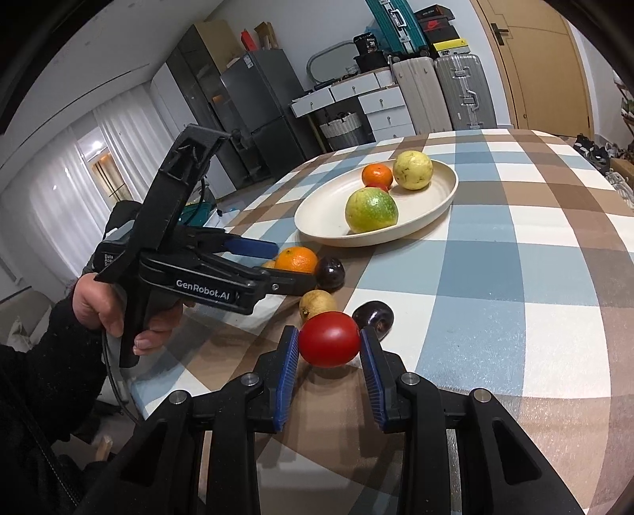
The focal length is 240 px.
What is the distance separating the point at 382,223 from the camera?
0.215m

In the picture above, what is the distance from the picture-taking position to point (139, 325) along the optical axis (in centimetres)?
15.0

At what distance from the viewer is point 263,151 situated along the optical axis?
9.178 feet

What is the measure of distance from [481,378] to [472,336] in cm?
2.9

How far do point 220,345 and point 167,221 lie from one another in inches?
5.53

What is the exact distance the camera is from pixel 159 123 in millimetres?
2729

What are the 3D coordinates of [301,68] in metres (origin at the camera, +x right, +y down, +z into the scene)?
(-0.332, -2.565, 2.217)

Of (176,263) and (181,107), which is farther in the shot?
(181,107)

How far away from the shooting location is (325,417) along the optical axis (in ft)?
0.431

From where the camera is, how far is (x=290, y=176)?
2.063ft

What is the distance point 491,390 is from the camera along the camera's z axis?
0.102 m

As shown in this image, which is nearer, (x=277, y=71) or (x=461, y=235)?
(x=461, y=235)

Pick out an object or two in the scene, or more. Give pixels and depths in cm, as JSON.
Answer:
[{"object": "tomato", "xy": [328, 339], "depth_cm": 11.4}]

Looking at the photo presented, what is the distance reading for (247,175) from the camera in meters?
3.456

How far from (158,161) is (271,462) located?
4.351m

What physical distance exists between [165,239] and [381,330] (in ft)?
0.495

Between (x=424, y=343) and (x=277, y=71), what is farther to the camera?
(x=277, y=71)

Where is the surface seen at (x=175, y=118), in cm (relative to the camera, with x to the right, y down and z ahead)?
(-248.7, -253.5, 275.5)
